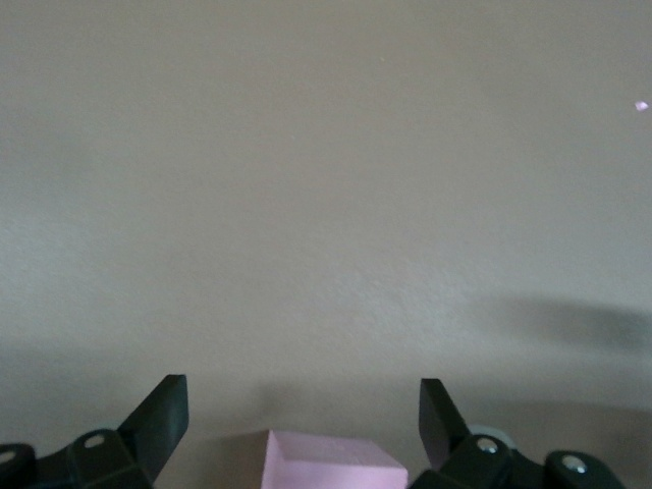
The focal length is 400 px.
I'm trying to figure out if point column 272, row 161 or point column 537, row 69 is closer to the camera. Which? Point column 272, row 161
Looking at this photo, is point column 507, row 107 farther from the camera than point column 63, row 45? Yes
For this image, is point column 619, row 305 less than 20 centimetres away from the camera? No
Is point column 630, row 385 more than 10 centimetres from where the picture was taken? Yes
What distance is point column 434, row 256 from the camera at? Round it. ~28 centimetres
